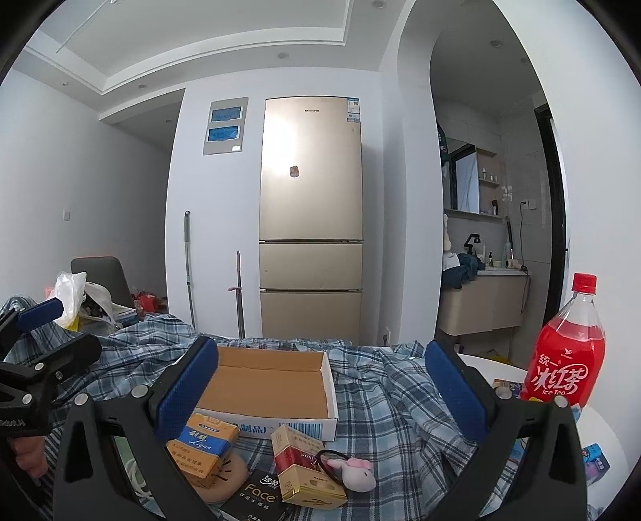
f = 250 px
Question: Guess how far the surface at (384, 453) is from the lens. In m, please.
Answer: About 0.21 m

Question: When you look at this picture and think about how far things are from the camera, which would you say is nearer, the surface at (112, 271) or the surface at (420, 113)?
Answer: The surface at (112, 271)

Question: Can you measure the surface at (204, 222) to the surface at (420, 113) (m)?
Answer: About 1.68 m

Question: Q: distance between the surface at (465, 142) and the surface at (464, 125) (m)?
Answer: About 0.18 m

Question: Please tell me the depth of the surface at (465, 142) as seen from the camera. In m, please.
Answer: About 1.63 m

